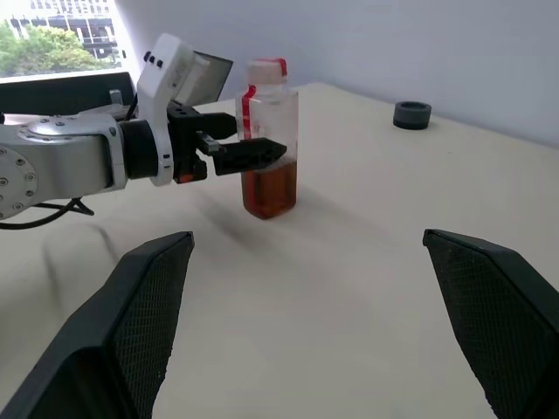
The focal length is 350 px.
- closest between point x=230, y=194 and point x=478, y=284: Point x=478, y=284
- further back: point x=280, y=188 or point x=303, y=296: Point x=280, y=188
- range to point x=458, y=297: 86 mm
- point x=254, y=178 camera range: 356 mm
